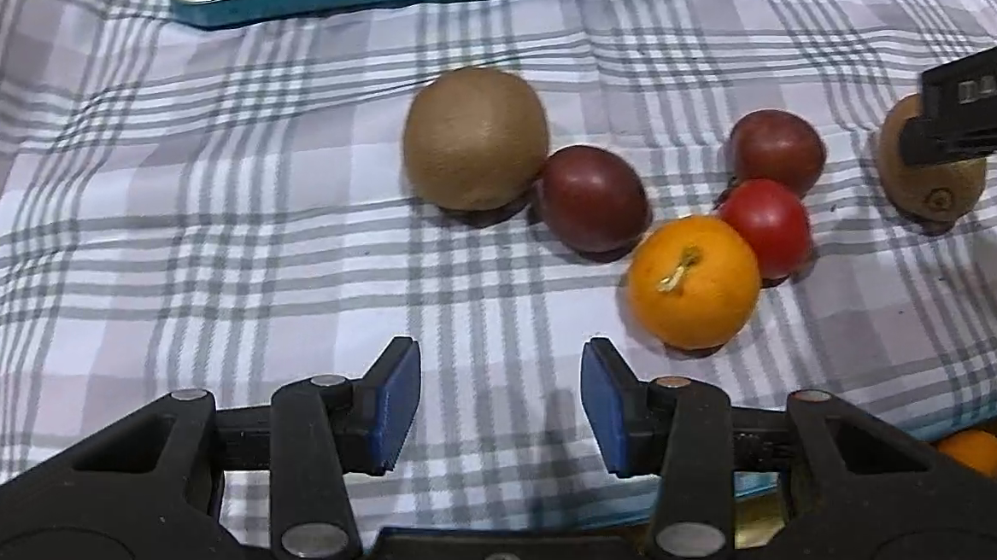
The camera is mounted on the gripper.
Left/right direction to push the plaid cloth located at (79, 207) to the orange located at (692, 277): right.
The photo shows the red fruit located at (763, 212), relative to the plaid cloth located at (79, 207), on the right.
